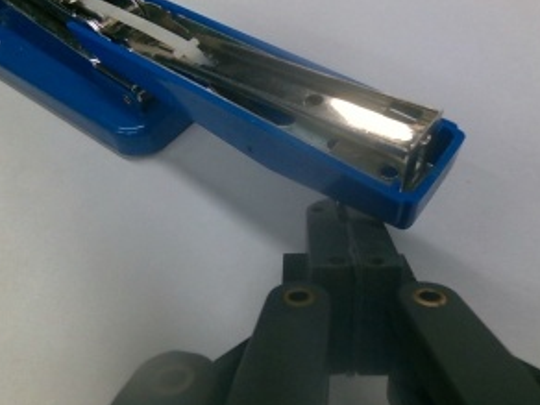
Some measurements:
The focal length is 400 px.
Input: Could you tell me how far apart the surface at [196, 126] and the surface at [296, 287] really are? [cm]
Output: 8.6 centimeters
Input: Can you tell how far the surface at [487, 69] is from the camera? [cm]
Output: 14.8 centimeters
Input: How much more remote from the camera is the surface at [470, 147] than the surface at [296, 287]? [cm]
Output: 5.9 centimeters
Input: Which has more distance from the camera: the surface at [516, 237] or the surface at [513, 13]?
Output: The surface at [513, 13]
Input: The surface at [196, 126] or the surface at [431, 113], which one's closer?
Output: The surface at [431, 113]
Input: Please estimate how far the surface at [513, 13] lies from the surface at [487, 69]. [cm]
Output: 4.1 centimeters
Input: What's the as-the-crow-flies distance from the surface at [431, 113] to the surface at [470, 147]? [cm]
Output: 5.5 centimeters
